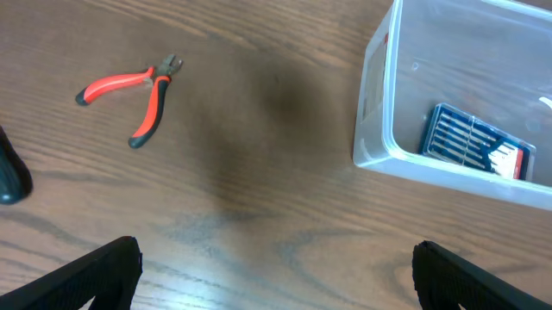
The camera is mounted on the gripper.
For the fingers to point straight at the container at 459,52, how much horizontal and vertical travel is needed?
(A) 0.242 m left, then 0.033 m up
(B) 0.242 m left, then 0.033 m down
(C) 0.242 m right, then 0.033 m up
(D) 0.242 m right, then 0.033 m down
C
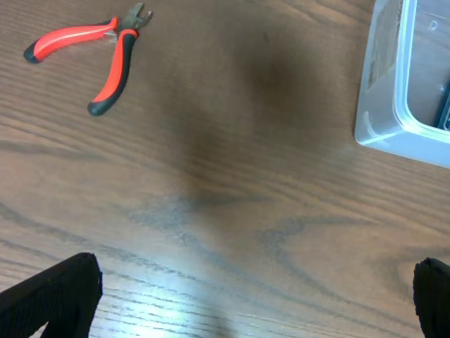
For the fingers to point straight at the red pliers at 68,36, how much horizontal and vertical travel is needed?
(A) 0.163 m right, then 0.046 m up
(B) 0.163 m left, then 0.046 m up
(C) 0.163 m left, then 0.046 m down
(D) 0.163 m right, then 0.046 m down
B
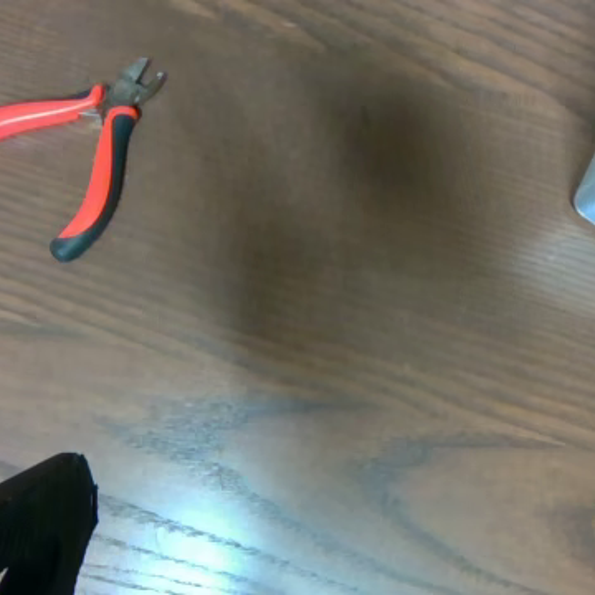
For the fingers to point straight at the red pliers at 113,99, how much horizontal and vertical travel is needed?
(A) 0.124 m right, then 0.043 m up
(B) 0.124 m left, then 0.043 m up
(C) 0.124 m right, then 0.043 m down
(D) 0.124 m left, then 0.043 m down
B
